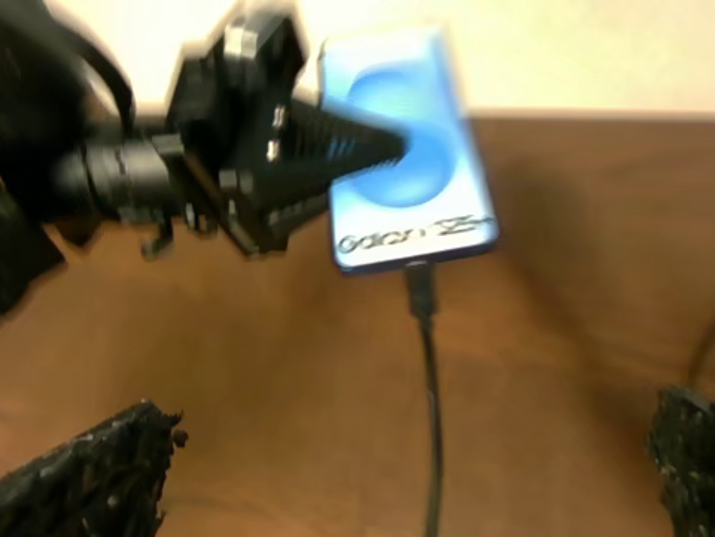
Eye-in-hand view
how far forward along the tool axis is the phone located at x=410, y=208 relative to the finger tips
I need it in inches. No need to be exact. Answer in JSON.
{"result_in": 6}
